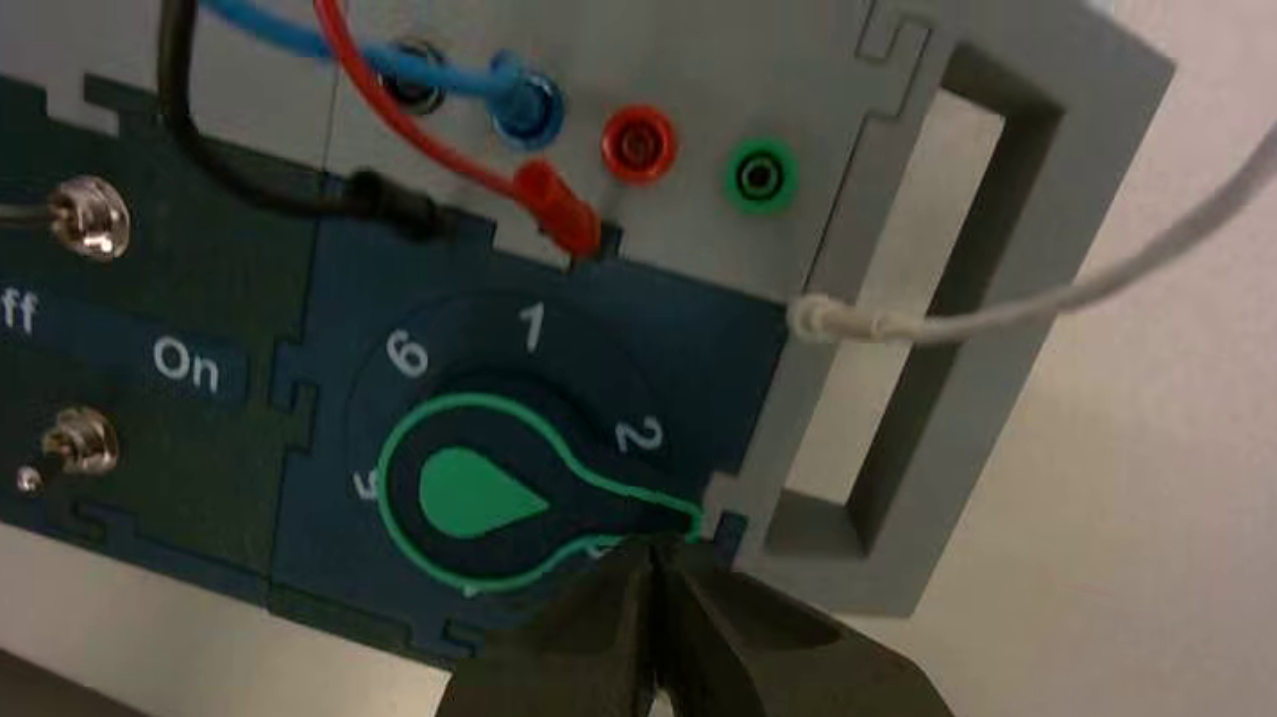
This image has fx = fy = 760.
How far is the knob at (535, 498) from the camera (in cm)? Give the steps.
Physical size ≈ 3.7 cm
Endpoints: (484, 590), (573, 433)
Size in pixels = sqrt((573 - 484)^2 + (590 - 433)^2) = 180 px
Distance from the camera = focal length * physical size / size in pixels = 760 * 3.7 / 180 = 15.6 cm
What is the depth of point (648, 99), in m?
0.140
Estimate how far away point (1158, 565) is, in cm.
24.5
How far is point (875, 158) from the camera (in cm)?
13.8
